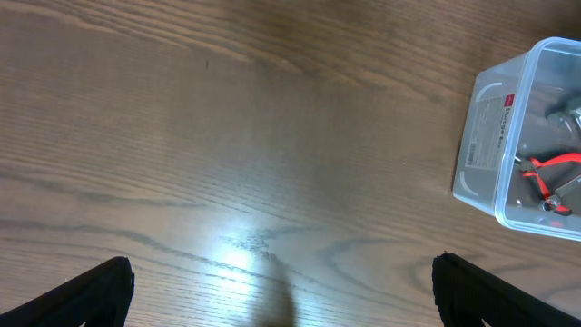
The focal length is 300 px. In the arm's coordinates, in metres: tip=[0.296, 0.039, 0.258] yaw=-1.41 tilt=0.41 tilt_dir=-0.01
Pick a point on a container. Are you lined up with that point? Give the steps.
Container: pixel (527, 87)
Where the gripper would land: (275, 181)
Gap right in the image ≈ 0.239 m
Gap up in the image ≈ 0.103 m
Image right, in the arm's axes = (cos(yaw), sin(yaw)) = (cos(-1.41), sin(-1.41)) = (0.160, -0.987)
Image up, in the arm's axes = (-sin(yaw), cos(yaw)) = (0.987, 0.160)
Move = gap right × image right + gap up × image up = 0.239 × (0.160, -0.987) + 0.103 × (0.987, 0.160) = (0.140, -0.219) m
Target = tip + move = (0.296, 0.039) + (0.140, -0.219) = (0.436, -0.180) m
Distance to move = √(0.140² + (-0.219)²) = 0.260 m
Lined up (within 0.02 m)? 0.260 ≥ 0.02, so no
